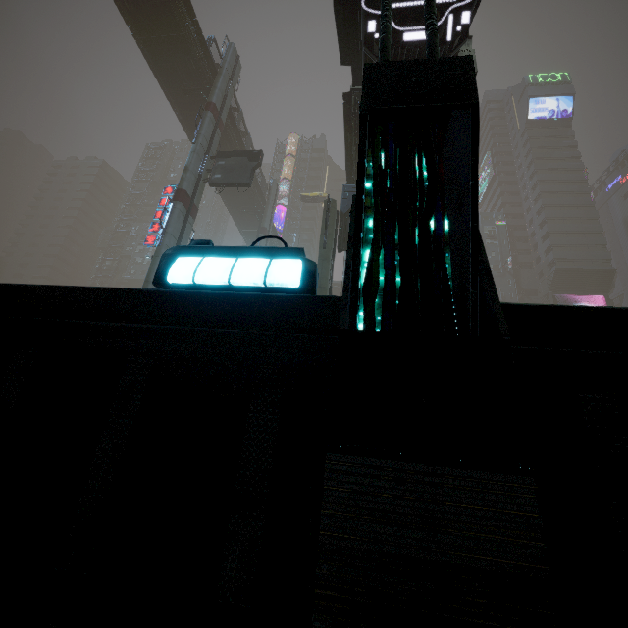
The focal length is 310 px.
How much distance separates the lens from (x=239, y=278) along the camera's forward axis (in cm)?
239

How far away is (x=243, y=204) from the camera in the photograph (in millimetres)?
41625

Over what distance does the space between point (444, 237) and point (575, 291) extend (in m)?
69.6

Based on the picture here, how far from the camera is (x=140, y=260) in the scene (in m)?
70.6

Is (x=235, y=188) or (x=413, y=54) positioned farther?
(x=235, y=188)

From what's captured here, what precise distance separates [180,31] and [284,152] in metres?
58.3

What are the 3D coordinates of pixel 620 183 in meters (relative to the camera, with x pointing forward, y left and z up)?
(76.81, -75.01, 31.81)

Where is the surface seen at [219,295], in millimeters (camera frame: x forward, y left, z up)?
(2416, 729, 140)

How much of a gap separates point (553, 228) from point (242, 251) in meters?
71.8

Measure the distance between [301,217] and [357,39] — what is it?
58.6 metres

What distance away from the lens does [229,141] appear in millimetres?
32875

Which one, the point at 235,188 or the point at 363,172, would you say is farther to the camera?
the point at 235,188

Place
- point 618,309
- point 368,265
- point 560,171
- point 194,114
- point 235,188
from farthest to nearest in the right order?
point 560,171 > point 235,188 > point 194,114 > point 618,309 > point 368,265

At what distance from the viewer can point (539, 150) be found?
64.6 m

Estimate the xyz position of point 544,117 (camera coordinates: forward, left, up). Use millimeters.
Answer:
(66625, -48824, 41745)

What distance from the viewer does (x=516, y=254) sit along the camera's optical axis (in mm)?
63094

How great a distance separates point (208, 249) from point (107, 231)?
92.4 metres

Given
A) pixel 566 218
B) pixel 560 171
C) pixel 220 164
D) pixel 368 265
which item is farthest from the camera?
pixel 560 171

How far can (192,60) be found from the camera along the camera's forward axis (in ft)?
85.3

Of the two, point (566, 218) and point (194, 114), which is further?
point (566, 218)

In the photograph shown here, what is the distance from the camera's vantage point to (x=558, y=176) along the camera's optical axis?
61.3m

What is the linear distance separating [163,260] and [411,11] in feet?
43.1

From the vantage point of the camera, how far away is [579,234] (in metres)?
56.2
